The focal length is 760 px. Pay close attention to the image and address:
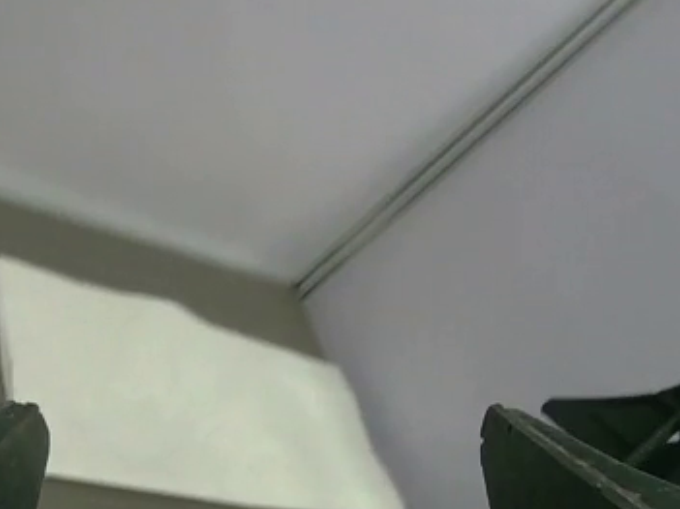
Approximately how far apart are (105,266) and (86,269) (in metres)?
0.03

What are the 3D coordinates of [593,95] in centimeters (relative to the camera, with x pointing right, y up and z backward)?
(32.7, 20.3, -103.7)

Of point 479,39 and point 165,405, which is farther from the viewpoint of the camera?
point 479,39

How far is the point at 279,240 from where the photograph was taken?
116.3cm

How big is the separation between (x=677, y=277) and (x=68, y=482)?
708mm

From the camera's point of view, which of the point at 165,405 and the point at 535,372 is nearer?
the point at 165,405

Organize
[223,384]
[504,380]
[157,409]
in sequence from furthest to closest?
[504,380]
[223,384]
[157,409]

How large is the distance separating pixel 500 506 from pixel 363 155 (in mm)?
974

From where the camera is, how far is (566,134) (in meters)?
1.05

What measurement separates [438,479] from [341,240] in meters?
0.40

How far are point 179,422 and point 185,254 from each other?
0.991 feet

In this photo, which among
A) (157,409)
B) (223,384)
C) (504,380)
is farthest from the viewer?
(504,380)

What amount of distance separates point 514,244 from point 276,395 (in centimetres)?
37.9

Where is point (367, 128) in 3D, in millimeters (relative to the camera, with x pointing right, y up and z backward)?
(35, 168, -1056)

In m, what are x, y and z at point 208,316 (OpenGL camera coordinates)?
(-0.171, -0.081, -0.974)

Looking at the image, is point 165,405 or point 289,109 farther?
point 289,109

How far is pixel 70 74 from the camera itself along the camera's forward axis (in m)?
0.80

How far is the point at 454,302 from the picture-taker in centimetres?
108.2

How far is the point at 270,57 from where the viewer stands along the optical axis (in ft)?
2.94

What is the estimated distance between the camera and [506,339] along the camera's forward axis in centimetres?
102.1

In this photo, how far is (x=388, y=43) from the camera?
0.96m

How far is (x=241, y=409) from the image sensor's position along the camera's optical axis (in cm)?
89.5

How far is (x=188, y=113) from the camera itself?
0.91 m
